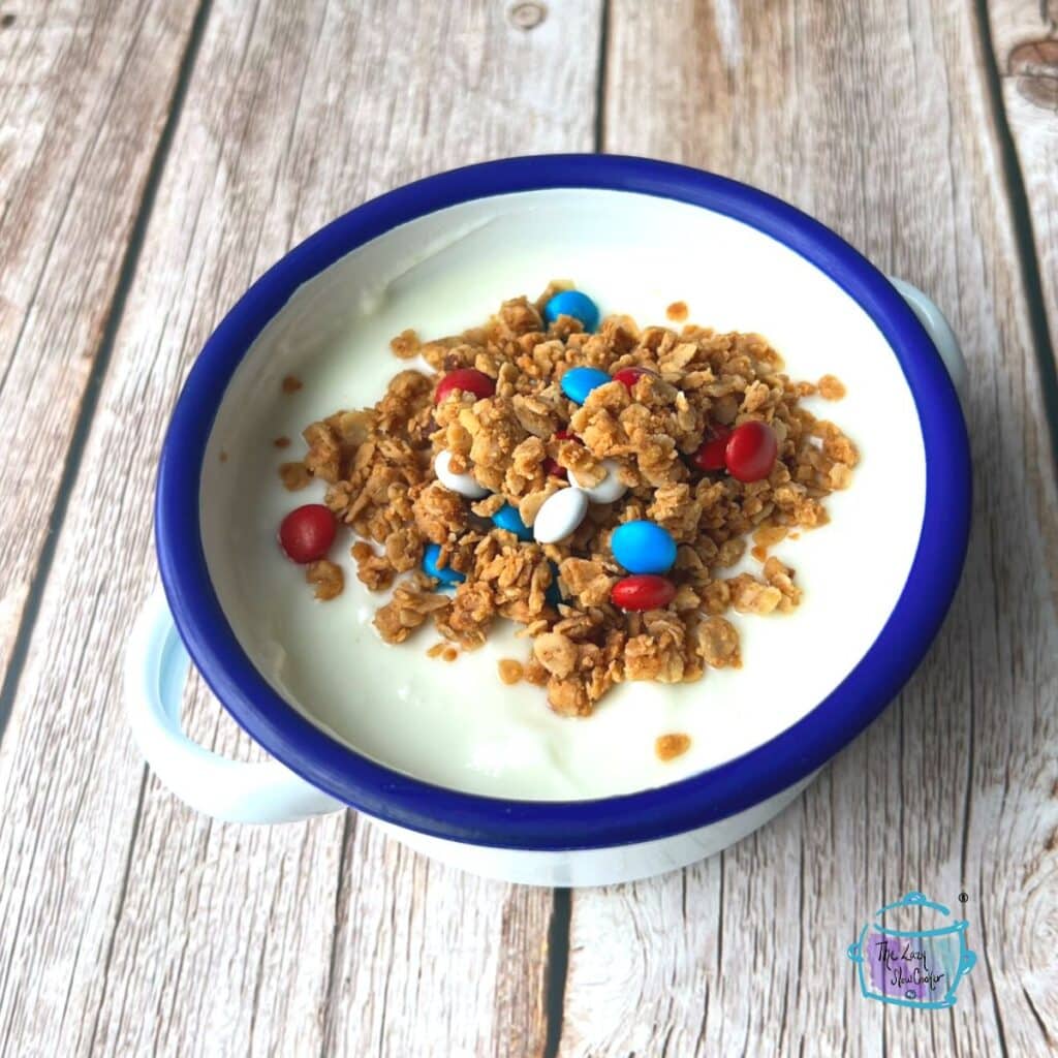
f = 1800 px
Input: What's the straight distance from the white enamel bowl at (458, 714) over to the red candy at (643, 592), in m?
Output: 0.043 m
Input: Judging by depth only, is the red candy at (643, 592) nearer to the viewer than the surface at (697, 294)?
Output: Yes
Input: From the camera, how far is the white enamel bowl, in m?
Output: 0.345 m
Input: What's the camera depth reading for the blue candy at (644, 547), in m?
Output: 0.339 m
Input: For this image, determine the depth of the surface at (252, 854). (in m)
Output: 0.379 m
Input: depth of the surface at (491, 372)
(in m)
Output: 0.371 m
